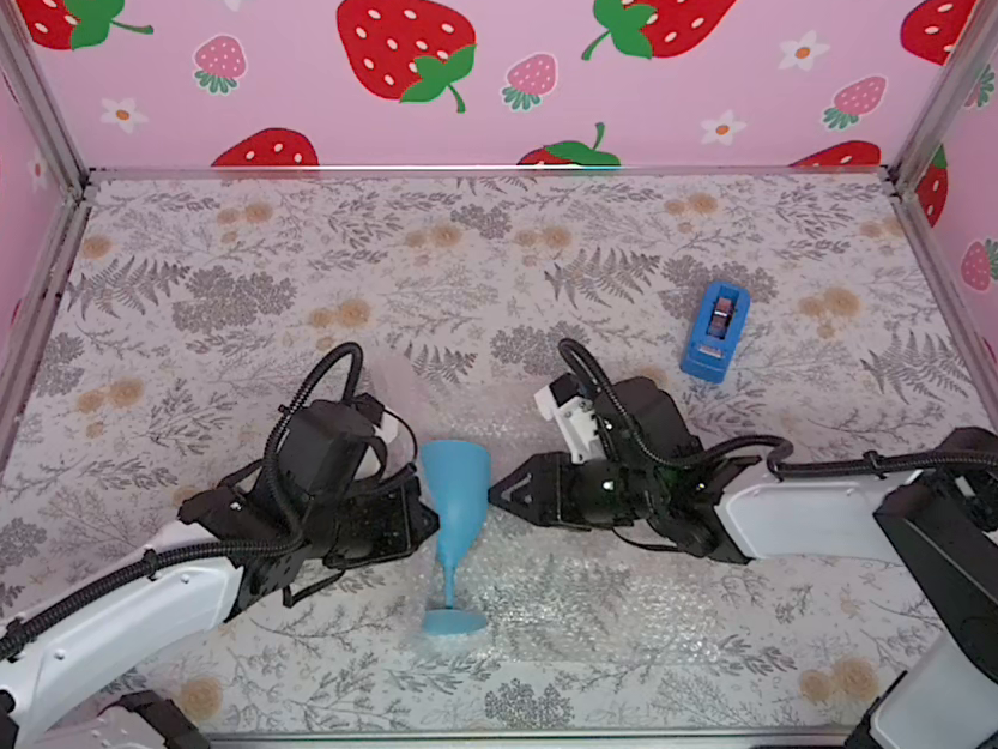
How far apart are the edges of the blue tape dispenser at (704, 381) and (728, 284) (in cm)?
12.0
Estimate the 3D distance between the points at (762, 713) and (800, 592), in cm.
12.7
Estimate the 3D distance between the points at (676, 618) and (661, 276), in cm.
43.8
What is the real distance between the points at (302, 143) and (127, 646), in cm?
82.2
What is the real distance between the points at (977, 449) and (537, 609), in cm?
46.6
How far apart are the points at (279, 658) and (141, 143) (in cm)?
72.6
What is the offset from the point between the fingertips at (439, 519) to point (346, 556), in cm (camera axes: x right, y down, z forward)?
-7.6, -0.1, -10.8
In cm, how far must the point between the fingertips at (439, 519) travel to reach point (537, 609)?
13.5
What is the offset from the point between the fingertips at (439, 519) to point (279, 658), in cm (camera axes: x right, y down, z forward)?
-15.2, 13.1, -0.6
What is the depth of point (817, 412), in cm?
99.8
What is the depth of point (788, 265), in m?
1.137
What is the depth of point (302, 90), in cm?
118.1
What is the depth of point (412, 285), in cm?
111.5
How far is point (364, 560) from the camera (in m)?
0.763
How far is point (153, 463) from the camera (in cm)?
96.5
